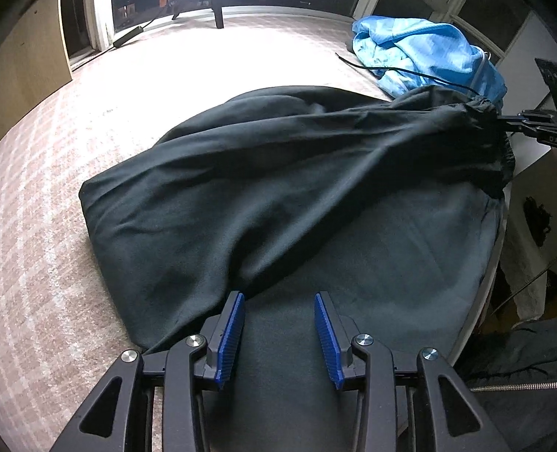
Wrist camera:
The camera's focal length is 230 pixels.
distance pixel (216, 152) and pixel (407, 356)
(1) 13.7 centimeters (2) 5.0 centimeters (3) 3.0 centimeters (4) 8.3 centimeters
1
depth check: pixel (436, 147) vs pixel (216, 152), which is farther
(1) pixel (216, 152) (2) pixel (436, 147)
2
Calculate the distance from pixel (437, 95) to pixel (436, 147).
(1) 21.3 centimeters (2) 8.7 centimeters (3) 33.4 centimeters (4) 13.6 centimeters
2
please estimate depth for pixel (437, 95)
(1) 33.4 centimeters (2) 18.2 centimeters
2
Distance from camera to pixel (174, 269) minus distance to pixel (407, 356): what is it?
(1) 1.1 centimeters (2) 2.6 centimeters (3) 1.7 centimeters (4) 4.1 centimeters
4
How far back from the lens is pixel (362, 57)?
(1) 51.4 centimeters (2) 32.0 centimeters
2
